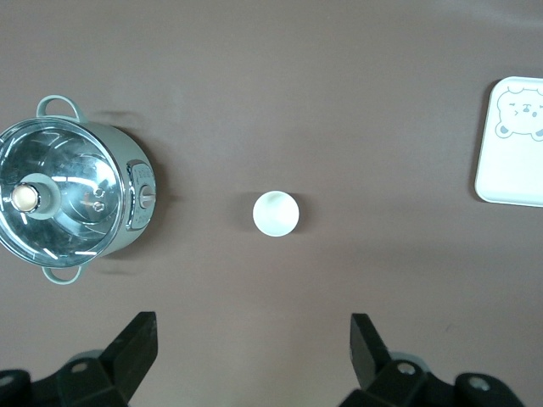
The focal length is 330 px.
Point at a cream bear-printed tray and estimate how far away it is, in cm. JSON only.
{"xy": [510, 170], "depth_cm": 58.8}
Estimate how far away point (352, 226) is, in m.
0.63
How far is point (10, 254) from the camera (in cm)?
68.1
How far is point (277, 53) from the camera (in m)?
0.59
